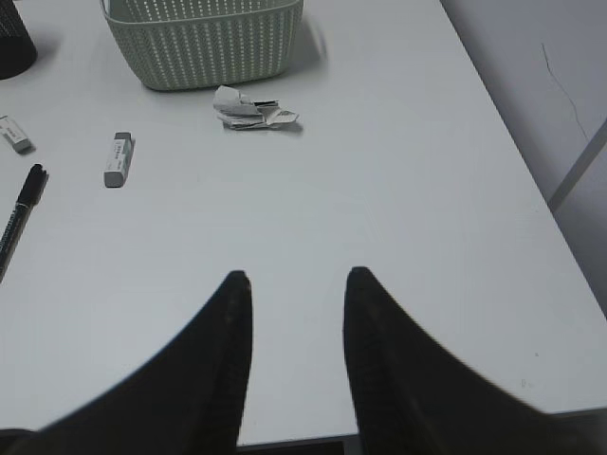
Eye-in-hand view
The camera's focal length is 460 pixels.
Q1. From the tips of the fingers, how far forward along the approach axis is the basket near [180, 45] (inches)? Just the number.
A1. 15.9

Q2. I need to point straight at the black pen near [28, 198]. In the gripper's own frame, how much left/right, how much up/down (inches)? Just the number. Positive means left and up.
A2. [9.4, -3.6]

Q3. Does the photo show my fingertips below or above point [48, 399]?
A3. above

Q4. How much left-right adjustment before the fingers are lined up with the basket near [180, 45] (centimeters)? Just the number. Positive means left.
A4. 11.3

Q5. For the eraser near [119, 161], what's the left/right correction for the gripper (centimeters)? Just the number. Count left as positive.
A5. 16.7

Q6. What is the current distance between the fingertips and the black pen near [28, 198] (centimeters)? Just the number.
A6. 39.0

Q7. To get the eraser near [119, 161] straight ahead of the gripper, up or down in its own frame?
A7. down

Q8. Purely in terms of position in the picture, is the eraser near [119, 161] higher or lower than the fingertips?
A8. higher

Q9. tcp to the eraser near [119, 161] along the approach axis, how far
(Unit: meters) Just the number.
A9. 0.331

